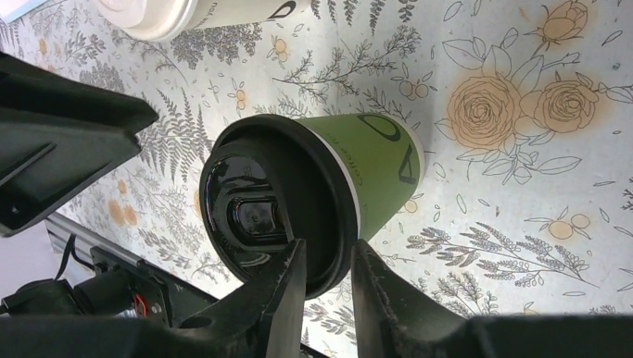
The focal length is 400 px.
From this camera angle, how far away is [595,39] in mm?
183

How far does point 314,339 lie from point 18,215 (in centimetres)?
25.9

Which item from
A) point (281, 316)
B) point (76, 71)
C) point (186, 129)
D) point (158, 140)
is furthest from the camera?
point (76, 71)

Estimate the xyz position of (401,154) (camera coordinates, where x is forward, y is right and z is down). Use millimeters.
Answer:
(219, 47, -14)

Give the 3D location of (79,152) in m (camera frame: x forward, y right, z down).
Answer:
(0.189, -0.110, -0.012)

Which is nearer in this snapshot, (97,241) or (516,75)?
(516,75)

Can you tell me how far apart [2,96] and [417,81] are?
0.717ft

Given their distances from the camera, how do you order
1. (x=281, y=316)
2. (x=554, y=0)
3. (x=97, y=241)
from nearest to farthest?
(x=281, y=316), (x=554, y=0), (x=97, y=241)

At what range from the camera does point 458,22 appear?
21.9 centimetres

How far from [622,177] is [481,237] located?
8.0 cm

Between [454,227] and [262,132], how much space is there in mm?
144

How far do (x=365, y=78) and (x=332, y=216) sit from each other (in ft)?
0.439

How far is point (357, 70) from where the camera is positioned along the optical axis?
0.266 meters

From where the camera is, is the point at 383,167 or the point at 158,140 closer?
the point at 383,167

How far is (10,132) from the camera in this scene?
0.591ft

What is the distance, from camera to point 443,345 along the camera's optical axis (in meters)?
0.041

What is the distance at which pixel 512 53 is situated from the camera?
0.677 ft

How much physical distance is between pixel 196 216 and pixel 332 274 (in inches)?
11.97

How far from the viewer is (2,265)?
72.7 centimetres

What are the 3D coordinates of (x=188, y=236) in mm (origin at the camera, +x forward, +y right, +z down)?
(457, -145, 66)

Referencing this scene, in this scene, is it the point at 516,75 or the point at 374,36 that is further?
the point at 374,36

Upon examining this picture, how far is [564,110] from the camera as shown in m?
0.198

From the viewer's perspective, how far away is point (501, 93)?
0.704 ft
